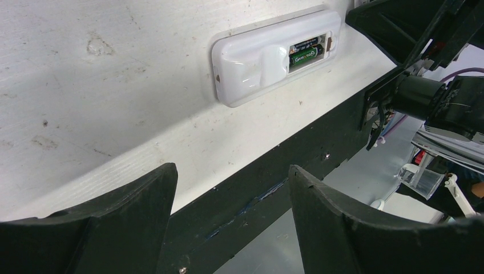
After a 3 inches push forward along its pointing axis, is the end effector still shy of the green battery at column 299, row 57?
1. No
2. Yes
2. Yes
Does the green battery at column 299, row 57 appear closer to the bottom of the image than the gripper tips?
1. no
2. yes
1. no
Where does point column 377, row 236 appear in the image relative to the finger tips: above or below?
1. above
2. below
2. below
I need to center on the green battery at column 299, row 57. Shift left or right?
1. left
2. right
2. right
